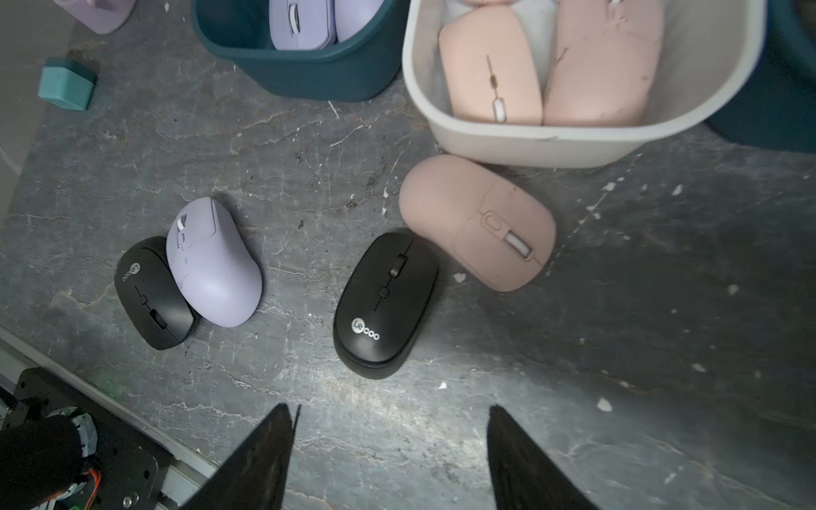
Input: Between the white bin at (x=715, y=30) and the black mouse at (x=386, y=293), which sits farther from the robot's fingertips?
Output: the white bin
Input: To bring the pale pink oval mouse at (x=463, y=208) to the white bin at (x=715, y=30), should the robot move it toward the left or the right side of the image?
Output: right
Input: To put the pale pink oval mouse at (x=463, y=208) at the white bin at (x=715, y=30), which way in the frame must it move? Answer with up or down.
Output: up
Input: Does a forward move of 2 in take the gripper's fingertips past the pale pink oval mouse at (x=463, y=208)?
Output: nope
